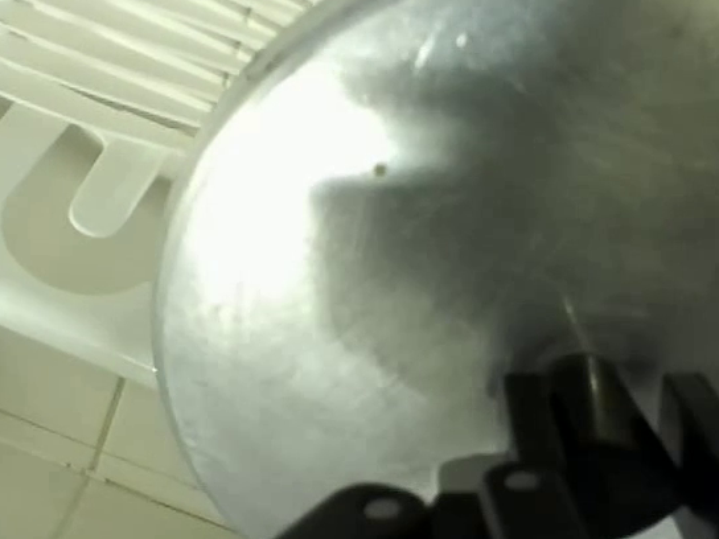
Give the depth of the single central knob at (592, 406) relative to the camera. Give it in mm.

153 mm

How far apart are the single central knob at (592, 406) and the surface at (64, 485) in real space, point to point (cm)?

51.3 cm

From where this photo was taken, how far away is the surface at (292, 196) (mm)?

159 mm

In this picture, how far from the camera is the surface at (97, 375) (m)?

0.556 m

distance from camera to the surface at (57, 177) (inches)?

16.2 in

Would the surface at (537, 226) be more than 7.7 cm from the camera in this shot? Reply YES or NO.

YES

